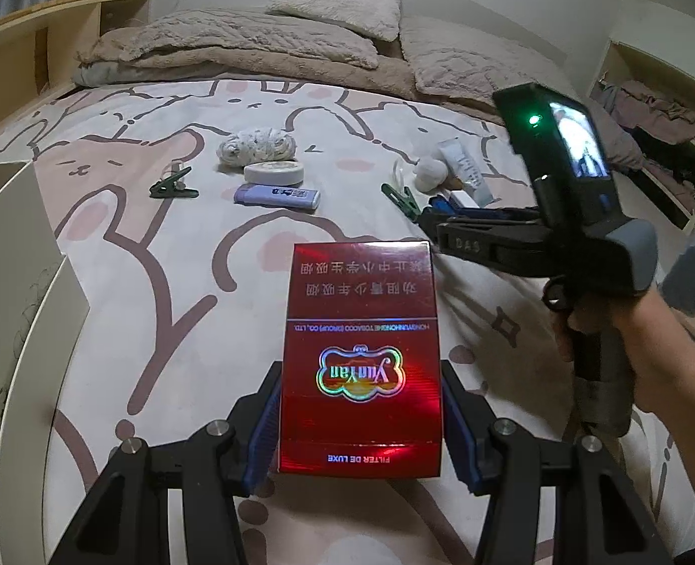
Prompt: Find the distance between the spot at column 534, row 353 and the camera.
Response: Around 196 mm.

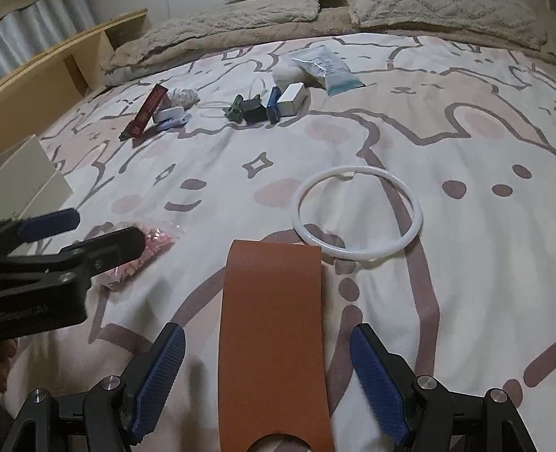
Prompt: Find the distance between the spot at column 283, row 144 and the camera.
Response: Around 243 mm.

